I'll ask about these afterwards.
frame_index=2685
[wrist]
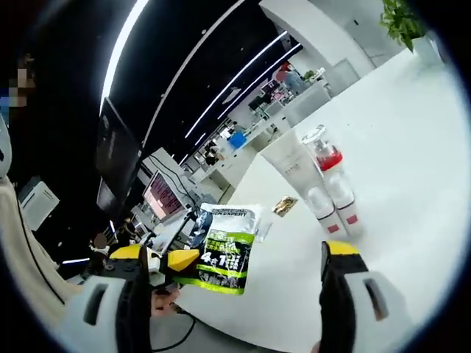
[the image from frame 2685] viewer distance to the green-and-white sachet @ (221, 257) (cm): 17.9
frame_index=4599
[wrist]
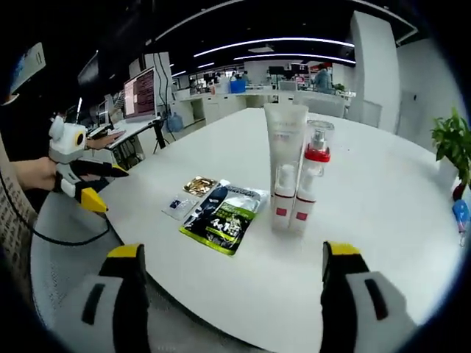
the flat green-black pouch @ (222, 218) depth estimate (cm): 27.1
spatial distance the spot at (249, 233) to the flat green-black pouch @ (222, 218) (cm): 5.8
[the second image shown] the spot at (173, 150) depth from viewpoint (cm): 58.1
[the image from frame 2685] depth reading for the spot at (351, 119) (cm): 43.2
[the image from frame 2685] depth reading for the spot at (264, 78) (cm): 474.9
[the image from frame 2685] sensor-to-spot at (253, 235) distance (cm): 19.4
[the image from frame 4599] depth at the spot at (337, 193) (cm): 28.7
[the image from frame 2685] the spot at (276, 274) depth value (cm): 23.9
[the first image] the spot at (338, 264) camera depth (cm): 6.1
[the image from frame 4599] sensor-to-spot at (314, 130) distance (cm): 17.7
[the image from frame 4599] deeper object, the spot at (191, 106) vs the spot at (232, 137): spot at (191, 106)
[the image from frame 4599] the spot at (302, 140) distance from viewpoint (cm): 19.2
